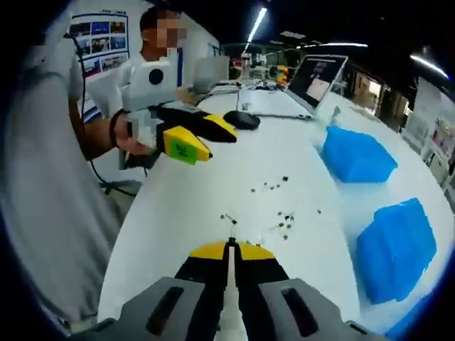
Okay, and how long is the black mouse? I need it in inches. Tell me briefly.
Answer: 3.5 inches, roughly.
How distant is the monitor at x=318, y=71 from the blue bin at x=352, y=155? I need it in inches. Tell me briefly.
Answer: Estimated: 16.9 inches.
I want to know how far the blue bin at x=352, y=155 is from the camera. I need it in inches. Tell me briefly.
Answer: Somewhere near 7.2 inches.
